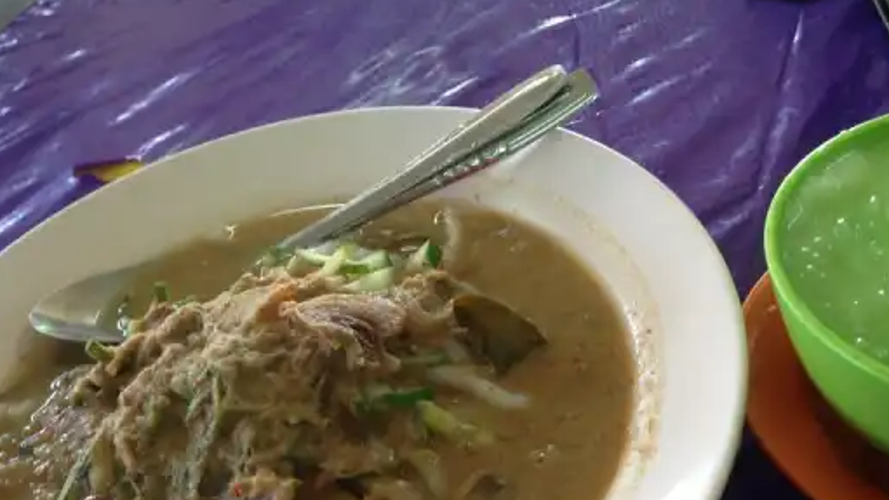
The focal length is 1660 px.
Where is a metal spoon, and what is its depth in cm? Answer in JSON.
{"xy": [373, 202], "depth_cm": 48.6}
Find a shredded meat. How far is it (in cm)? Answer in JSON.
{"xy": [251, 391], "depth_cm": 42.2}
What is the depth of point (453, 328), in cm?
44.8
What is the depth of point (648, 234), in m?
0.443
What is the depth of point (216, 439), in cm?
42.4
